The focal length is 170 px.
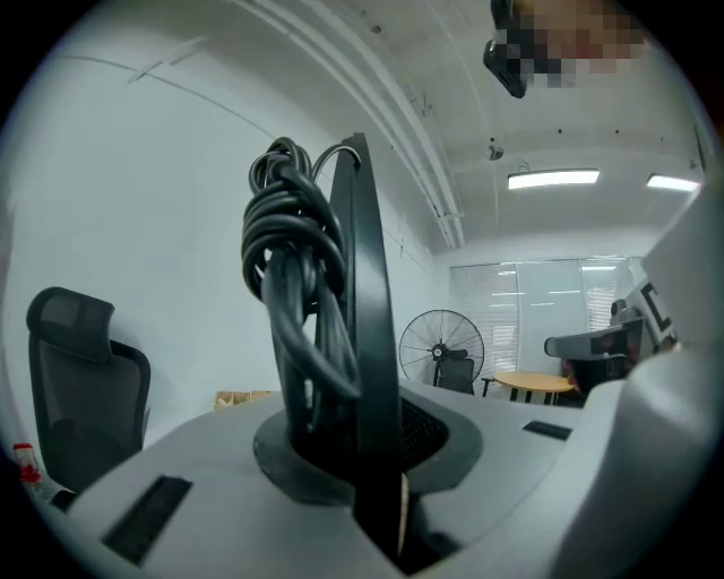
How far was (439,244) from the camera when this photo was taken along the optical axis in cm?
294.8

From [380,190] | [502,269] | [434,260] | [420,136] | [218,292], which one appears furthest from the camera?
[434,260]

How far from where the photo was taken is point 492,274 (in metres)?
2.347

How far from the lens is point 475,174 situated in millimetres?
2075

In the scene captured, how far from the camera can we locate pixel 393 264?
1.707 meters

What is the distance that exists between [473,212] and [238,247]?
351.7cm

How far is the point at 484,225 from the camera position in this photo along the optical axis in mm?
2514

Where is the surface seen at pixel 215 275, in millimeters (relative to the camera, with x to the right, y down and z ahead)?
(-564, -54, 543)

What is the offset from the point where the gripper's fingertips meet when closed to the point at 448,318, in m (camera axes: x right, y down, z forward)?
(0.795, 0.214, 1.351)

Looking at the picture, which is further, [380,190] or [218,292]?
[380,190]

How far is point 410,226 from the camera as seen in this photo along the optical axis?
2159mm

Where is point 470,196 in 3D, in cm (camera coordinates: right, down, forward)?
(193.9, -166.7, 252.6)

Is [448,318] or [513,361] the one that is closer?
[448,318]

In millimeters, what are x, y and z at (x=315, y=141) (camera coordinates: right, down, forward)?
(-317, -1016, 937)

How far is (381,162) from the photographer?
5.518 ft

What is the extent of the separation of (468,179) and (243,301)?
10.774 feet

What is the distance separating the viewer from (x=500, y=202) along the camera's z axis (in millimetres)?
2354

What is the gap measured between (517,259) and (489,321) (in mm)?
1104

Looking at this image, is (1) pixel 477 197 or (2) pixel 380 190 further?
(1) pixel 477 197

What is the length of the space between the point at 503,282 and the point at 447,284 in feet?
3.025

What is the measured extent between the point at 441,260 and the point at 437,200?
133.2 cm

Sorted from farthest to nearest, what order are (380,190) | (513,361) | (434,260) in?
(434,260)
(513,361)
(380,190)

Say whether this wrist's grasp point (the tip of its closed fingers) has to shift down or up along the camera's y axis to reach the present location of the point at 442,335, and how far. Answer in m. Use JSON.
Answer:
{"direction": "down", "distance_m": 0.371}

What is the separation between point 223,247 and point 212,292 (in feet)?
0.609

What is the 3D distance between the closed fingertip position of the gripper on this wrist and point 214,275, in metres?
0.727

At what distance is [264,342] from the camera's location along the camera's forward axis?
0.692 metres

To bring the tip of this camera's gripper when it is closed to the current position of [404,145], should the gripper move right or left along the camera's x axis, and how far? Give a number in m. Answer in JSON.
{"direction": "right", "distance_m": 0.358}
